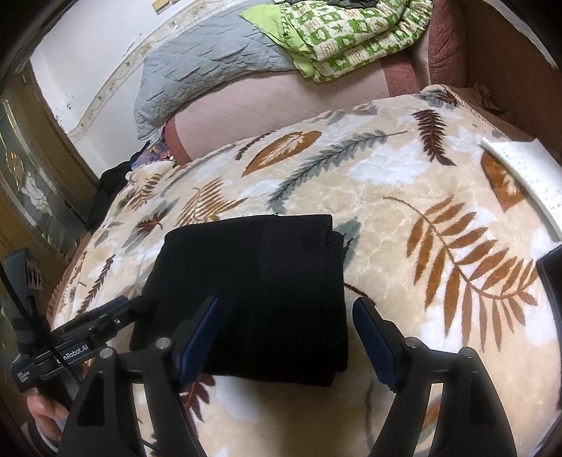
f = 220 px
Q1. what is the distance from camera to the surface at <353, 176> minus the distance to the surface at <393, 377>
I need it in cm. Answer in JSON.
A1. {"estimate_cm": 18.7}

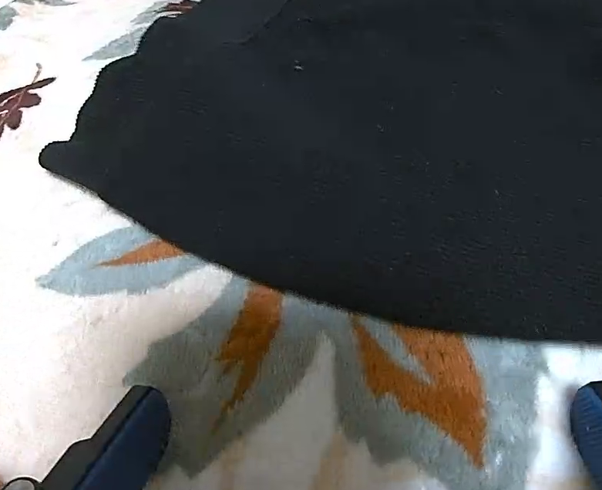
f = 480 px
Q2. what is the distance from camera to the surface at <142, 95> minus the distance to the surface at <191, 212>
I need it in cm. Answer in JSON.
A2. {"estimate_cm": 2.8}

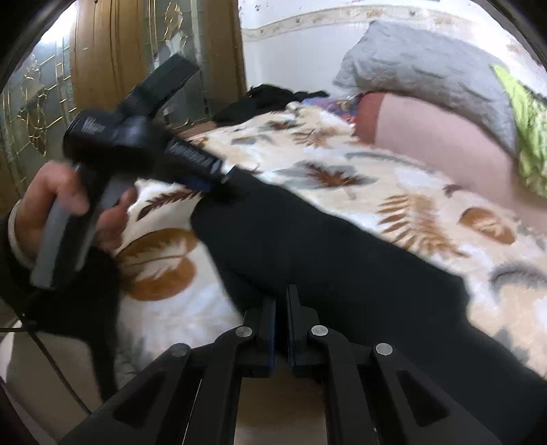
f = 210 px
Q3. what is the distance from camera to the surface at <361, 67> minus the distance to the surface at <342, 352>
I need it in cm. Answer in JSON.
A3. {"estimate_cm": 37.0}

